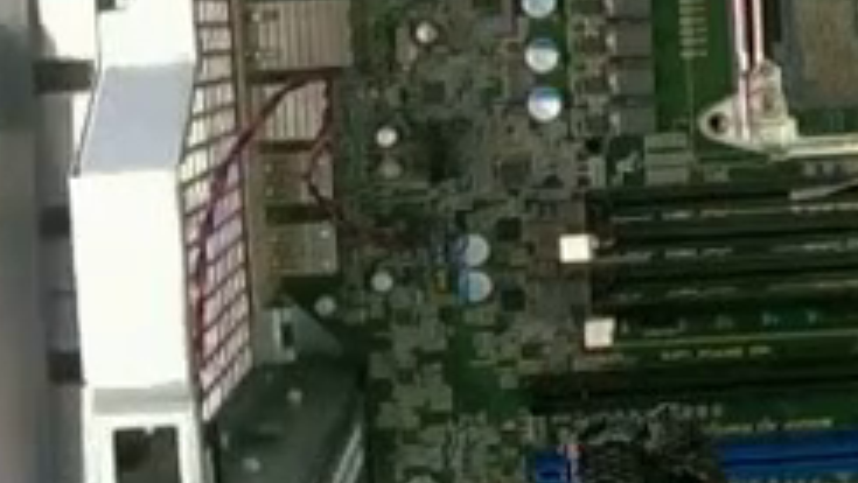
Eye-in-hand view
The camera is 37.2 centimeters above the work surface.
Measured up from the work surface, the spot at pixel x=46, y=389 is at 0.0 centimeters.
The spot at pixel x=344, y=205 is 2.0 centimeters above the work surface.
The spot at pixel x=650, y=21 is 1.7 centimeters above the work surface.
